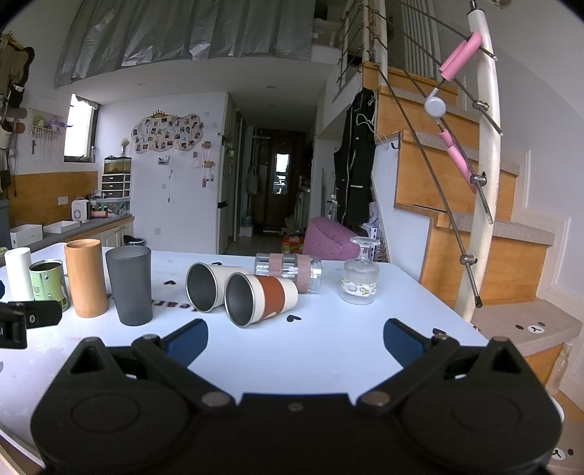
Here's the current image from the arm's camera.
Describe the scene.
A black gripper reaches over a pale table in a home, with several cups and a clear glass container on it. Some cups stand upright on the left, while others lie on their sides near the middle. Behind the table are a counter, a hallway and wooden stairs with a white post.
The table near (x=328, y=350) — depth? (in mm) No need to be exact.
355
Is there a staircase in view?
Yes, there is a wooden staircase on the right.
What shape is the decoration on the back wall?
Roughly a heart or cloud shape
